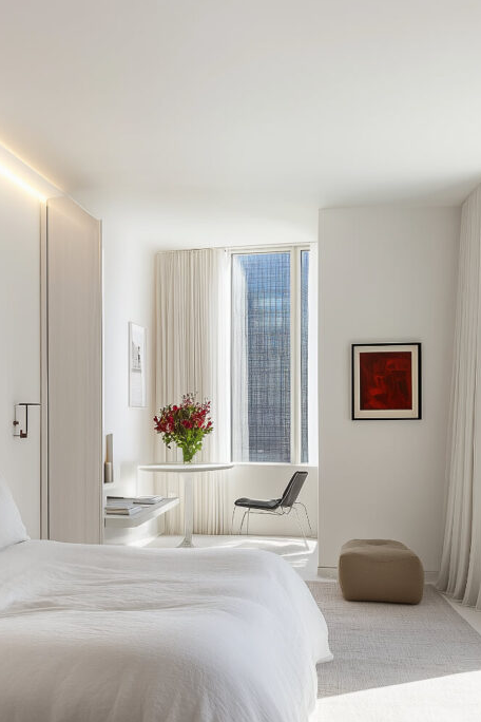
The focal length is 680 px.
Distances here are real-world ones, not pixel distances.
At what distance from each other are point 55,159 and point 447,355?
10.1 feet

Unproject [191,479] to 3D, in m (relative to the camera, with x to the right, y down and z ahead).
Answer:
(-0.46, 1.12, 6.31)

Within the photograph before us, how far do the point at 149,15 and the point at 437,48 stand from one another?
1.21 m

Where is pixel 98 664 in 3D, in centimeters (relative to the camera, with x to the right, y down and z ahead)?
(-42, 89, 192)

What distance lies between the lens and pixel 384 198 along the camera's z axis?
513 cm

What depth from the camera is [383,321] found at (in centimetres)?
527

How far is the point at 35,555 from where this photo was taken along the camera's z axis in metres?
3.20

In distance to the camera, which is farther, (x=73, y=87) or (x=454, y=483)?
(x=454, y=483)

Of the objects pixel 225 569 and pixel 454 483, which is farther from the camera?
pixel 454 483

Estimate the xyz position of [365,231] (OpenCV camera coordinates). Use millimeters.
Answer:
(979, -998, 5337)

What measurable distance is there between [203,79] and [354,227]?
231 cm

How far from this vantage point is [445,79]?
3.27 metres

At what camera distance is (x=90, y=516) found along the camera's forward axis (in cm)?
458

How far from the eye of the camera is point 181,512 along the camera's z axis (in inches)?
275

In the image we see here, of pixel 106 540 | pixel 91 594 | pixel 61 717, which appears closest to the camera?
pixel 61 717

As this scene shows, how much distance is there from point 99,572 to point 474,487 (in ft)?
8.92

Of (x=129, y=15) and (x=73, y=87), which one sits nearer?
(x=129, y=15)

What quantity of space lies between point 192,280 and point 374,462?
2.98 m

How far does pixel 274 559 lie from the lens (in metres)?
3.15

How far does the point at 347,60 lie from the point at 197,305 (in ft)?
13.7

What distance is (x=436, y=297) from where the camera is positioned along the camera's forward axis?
5.21m

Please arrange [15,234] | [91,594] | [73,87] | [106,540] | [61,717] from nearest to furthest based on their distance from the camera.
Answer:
[61,717] → [91,594] → [73,87] → [15,234] → [106,540]

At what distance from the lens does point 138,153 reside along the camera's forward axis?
4.28 metres
